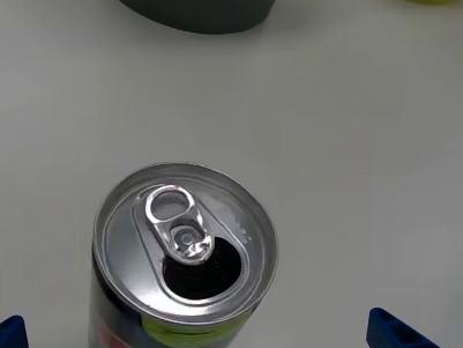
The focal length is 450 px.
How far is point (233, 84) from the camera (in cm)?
33.8
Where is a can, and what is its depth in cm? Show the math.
Position in the image: (173, 268)
Opposite edges: (92, 283), (266, 291)
Size in pixels = √((266 - 92)² + (291 - 283)²) = 174 px
Physical size ≈ 4.9 cm
Depth = focal length × physical size / size in pixels = 450 × 4.9 / 174 = 12.7 cm
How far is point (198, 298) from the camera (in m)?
0.12
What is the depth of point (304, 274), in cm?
25.6
